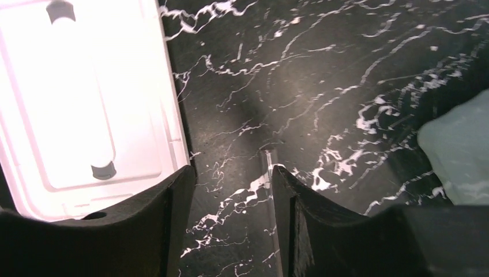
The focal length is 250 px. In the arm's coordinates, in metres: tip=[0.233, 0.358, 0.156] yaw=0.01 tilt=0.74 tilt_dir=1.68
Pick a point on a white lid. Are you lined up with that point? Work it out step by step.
White lid: at (92, 146)
Going straight down, the gripper lands at: (246, 139)
Error right in the picture ~ -0.185 m
Error up in the picture ~ -0.010 m
Picture right, in the arm's axes = (cos(yaw), sin(yaw)) = (cos(0.01), sin(0.01)) = (1.000, 0.010)
Picture up, in the arm's axes = (-sin(yaw), cos(yaw)) = (-0.010, 1.000)
Move = error right * picture right + error up * picture up = -0.185 * (1.000, 0.010) + (-0.010) * (-0.010, 1.000) = (-0.185, -0.012) m
Goal = tip + move = (0.233, 0.358) + (-0.185, -0.012) = (0.048, 0.346) m
Distance to move = sqrt((-0.185)**2 + (-0.012)**2) = 0.185 m
Lined up (within 0.02 m)? 0.185 >= 0.02, so no
